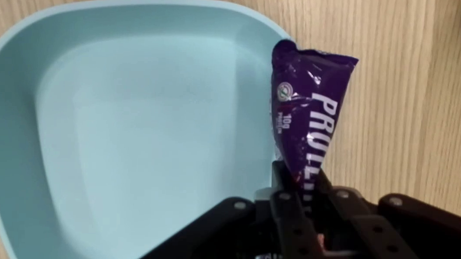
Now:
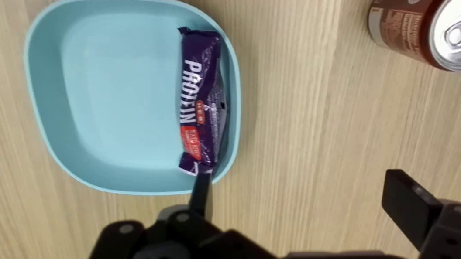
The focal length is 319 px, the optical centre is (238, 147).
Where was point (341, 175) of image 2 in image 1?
hidden
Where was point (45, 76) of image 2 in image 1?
[7, 139]
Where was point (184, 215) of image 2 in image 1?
on the gripper
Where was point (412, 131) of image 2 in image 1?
out of view
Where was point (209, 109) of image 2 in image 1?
hidden
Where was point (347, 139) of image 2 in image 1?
[449, 186]
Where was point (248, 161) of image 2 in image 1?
hidden
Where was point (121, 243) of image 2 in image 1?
on the gripper
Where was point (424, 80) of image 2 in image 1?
out of view
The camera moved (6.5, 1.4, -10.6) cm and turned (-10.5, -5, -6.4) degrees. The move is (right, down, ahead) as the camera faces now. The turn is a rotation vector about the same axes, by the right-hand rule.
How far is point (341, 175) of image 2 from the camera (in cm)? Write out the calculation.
Same point in image 1: hidden, so can't triangulate
Estimated depth ≈ 36.1 cm
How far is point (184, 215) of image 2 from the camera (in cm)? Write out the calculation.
Same point in image 1: it moves with the camera, so can't triangulate
Estimated depth ≈ 11.2 cm
